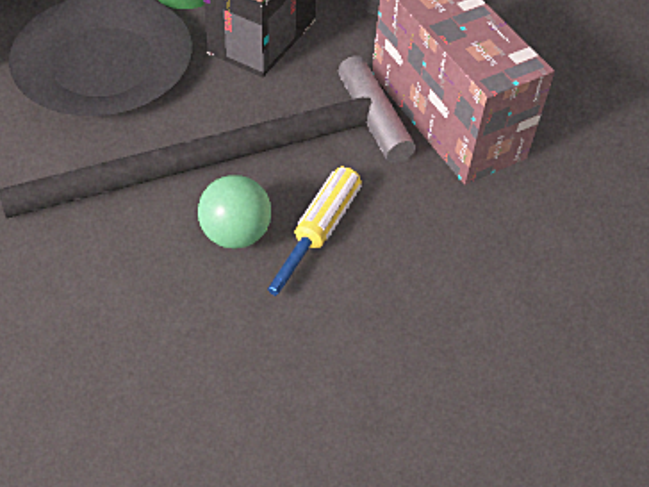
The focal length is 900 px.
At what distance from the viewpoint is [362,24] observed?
2.868 feet

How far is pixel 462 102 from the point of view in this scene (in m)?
0.708

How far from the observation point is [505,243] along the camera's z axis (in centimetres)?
72.5

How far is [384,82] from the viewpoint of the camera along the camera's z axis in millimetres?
817

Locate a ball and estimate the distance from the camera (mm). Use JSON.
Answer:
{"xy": [234, 211], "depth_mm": 669}

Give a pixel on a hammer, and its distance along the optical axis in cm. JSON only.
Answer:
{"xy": [227, 147], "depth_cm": 74.5}

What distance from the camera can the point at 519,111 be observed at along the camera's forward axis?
28.10 inches

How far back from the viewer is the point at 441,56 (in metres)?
0.710

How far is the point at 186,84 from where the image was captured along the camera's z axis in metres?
0.816

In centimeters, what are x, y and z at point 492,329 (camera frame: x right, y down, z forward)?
(12.4, 6.3, 67.9)

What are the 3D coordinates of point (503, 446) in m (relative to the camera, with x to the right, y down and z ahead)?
(0.121, 0.137, 0.625)

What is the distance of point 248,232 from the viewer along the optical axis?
2.224ft
